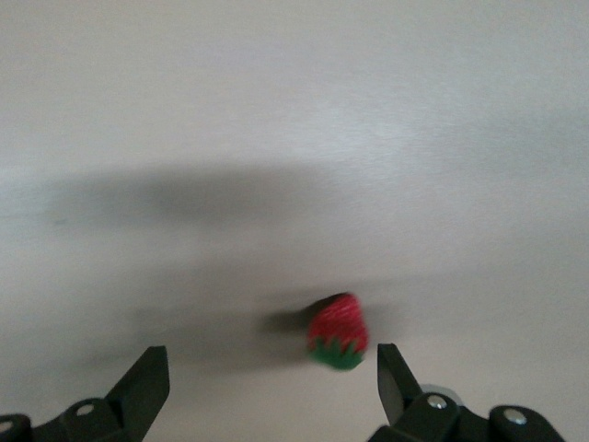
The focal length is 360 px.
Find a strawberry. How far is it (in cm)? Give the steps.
Location: (338, 333)
Endpoints: (337, 296), (337, 368)
Apparent size = 368 - 296 = 72 px
Actual size ≈ 3.7 cm
Distance from the camera = focal length * actual size / apparent size = 360 * 3.7 / 72 = 18.5 cm
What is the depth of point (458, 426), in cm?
9.6
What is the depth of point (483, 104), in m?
0.183
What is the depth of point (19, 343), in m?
0.195
